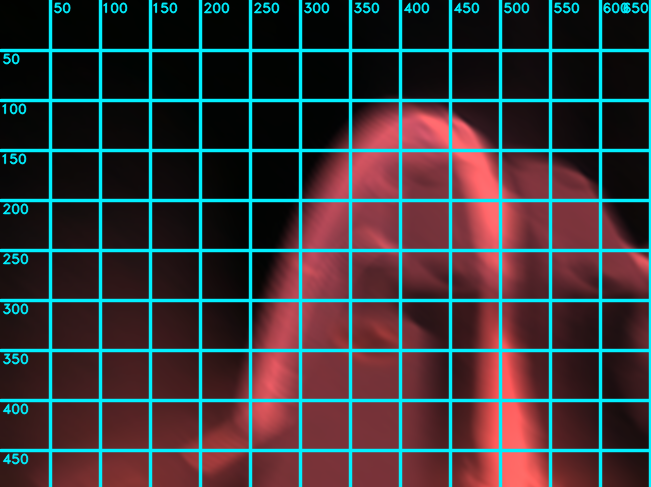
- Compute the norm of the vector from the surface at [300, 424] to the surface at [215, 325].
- 1.5 meters
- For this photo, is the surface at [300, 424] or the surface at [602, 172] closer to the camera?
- the surface at [300, 424]
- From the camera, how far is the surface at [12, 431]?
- 1.4 meters
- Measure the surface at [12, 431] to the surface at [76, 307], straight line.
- 0.2 meters
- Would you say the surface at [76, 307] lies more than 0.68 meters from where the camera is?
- yes
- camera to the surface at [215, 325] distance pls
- 1.5 meters
